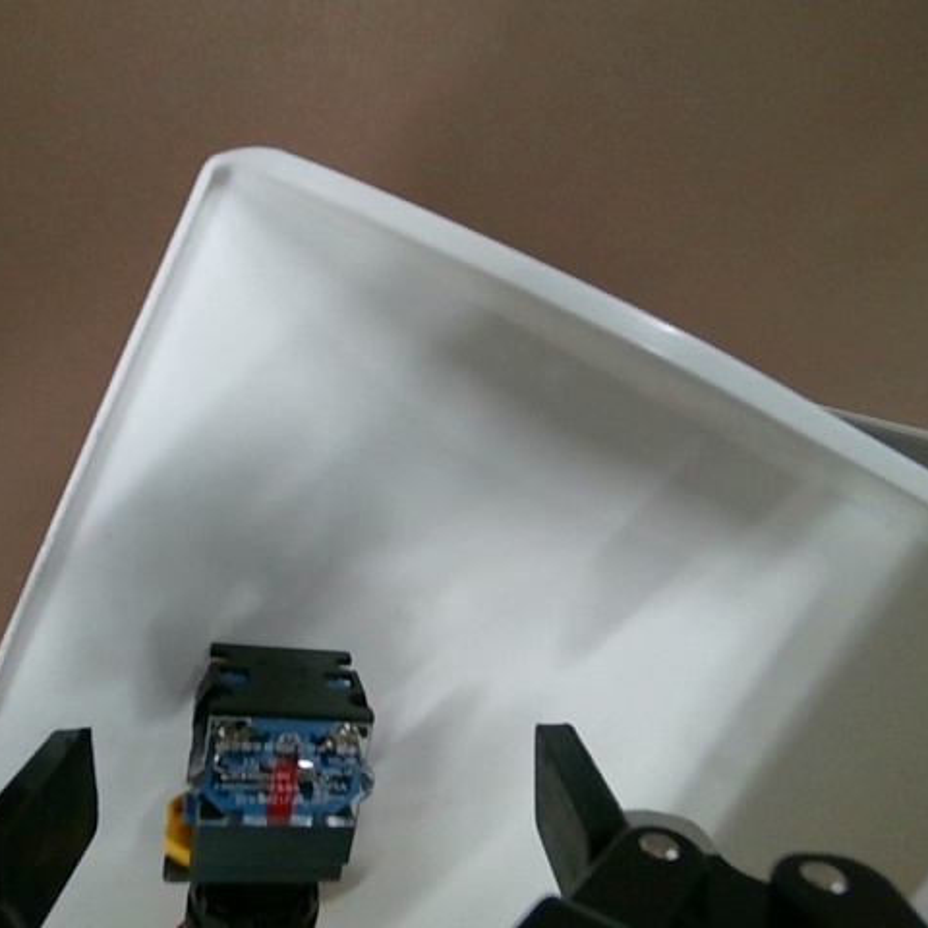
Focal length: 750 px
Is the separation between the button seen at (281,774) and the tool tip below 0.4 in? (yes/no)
No.
